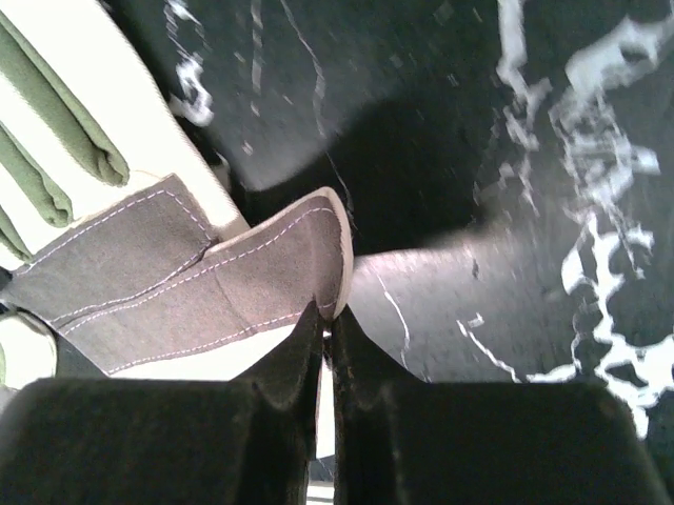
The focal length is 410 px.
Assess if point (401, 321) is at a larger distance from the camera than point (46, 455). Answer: Yes.
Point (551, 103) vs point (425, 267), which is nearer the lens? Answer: Point (551, 103).
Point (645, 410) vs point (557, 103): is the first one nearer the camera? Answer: No.
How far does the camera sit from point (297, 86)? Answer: 13.8cm.
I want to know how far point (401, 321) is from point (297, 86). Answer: 10.2cm.
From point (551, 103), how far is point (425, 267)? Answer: 7.0cm.
